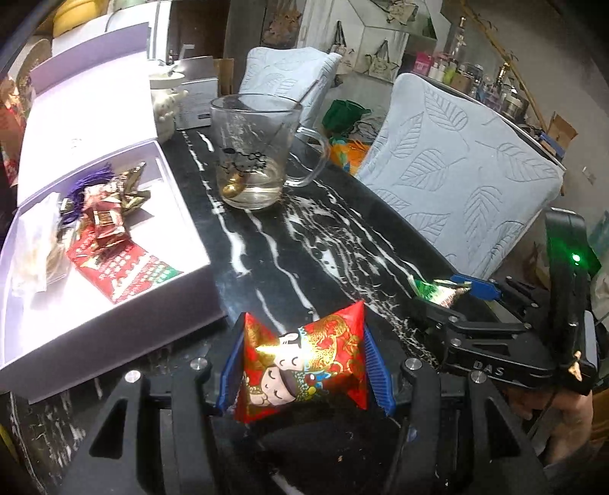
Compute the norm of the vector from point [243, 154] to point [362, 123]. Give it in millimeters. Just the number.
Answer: 1947
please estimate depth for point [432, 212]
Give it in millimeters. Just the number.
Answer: 439
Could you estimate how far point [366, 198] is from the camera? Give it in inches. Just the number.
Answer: 11.7
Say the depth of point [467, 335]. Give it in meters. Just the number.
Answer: 0.124
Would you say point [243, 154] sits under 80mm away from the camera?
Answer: no
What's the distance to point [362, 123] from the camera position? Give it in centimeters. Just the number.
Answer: 171.7
